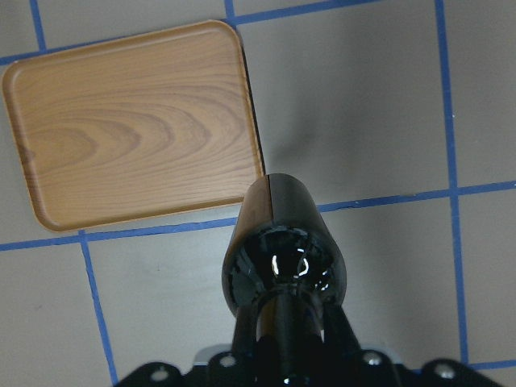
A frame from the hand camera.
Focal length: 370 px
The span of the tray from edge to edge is 31.0 centimeters.
